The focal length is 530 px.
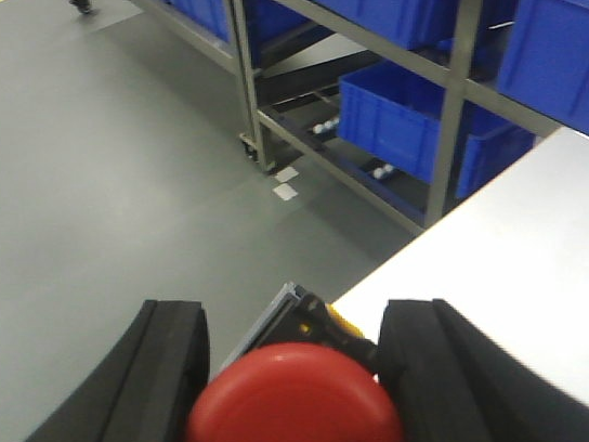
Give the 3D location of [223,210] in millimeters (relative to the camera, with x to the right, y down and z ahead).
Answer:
(-221, -32, 1663)

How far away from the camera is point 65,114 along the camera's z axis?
2.06 metres

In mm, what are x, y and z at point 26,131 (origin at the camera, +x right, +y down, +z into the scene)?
(-1003, -336, 2001)

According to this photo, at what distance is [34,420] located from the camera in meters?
1.27

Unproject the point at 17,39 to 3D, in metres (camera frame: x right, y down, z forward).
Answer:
(-1.285, -0.845, 2.466)

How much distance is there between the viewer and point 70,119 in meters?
2.03

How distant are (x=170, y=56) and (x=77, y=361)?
1.40 metres

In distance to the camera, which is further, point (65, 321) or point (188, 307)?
point (65, 321)

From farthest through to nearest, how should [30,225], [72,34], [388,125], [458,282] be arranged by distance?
[72,34]
[30,225]
[388,125]
[458,282]

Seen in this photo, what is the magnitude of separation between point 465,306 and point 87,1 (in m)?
2.62

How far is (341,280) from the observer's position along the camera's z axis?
146.2 cm

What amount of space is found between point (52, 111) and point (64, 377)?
116.6cm

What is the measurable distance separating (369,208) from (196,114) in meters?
0.79

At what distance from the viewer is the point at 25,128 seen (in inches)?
79.39

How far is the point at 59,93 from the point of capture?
2.15m

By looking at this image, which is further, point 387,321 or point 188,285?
point 188,285

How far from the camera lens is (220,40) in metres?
1.58

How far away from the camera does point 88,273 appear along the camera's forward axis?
1.54 metres

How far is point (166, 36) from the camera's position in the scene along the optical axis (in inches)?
94.66

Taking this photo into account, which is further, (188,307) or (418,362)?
(188,307)

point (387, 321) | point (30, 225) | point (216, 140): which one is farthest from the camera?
point (216, 140)

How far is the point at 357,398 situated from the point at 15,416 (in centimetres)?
142.1

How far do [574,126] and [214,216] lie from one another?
3.657 ft
